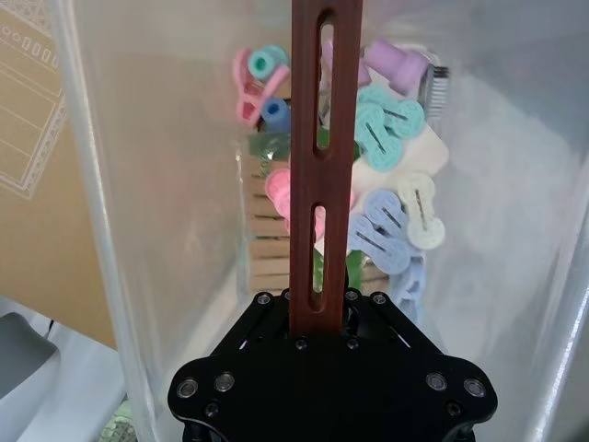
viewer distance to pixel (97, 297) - 440 millimeters
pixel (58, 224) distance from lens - 410 millimeters
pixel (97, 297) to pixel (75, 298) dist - 27 millimeters
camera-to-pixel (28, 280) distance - 429 millimeters
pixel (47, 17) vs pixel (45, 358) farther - pixel (45, 358)
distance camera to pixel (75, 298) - 439 millimeters
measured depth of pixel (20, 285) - 431 millimeters
